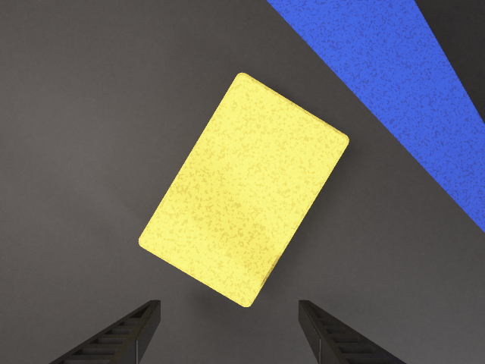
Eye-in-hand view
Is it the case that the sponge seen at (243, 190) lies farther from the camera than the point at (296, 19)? no
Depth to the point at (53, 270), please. 192 millimetres
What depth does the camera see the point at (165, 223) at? 159 millimetres
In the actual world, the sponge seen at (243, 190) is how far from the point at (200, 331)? 101 millimetres
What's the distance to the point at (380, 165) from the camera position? 196 millimetres
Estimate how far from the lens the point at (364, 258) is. 197 millimetres
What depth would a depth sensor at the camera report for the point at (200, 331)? 195 millimetres
